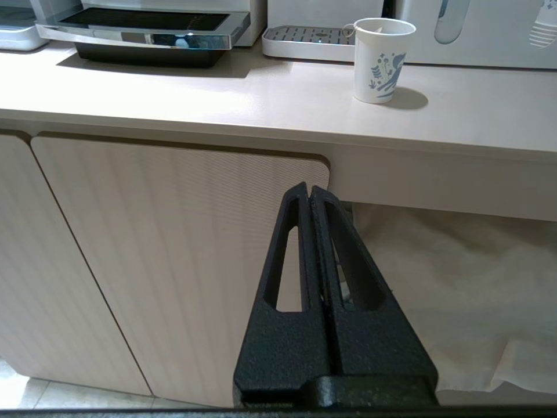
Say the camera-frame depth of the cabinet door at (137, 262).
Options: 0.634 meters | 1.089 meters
0.634 meters
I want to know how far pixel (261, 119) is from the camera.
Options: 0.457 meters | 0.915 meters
0.457 meters
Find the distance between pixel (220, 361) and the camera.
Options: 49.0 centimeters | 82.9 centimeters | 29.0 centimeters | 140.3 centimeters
82.9 centimeters
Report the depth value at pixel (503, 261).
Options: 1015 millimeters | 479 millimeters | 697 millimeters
697 millimeters
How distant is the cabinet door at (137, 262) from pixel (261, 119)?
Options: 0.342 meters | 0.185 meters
0.342 meters
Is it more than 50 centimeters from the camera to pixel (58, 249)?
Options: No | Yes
Yes
